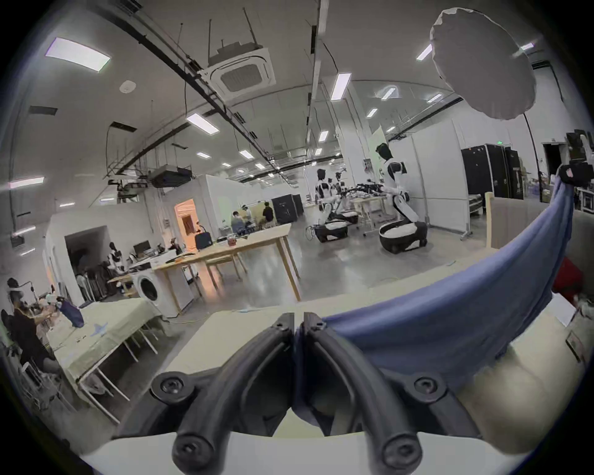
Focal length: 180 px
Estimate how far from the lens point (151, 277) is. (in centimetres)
Approx. 171.3 centimetres.
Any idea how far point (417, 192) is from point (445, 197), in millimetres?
Approx. 720 millimetres.
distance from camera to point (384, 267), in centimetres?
Approx. 197.0 centimetres.
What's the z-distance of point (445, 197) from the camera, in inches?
Approx. 84.0 inches.
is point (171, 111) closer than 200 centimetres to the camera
No.
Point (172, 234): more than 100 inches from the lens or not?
Yes.
